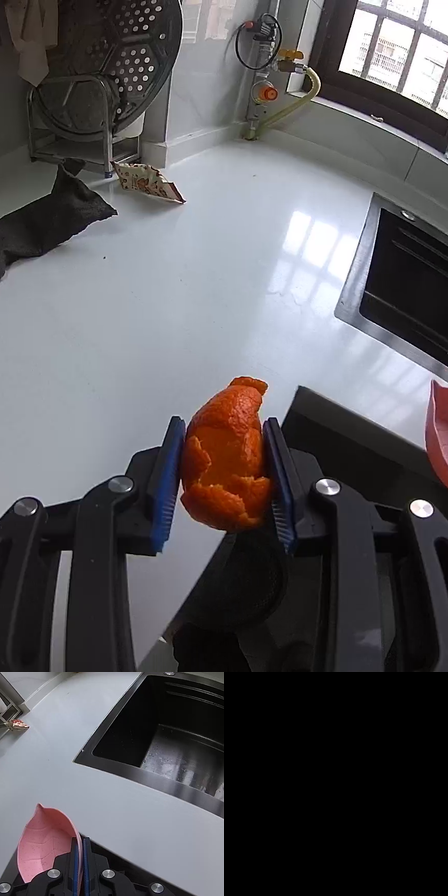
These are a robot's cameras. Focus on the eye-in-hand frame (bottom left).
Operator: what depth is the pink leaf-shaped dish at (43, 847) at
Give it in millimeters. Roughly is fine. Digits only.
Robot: 123
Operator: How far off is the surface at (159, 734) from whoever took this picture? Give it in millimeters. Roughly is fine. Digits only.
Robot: 501
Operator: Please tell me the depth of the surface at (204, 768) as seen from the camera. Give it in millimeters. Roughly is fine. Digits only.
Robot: 403
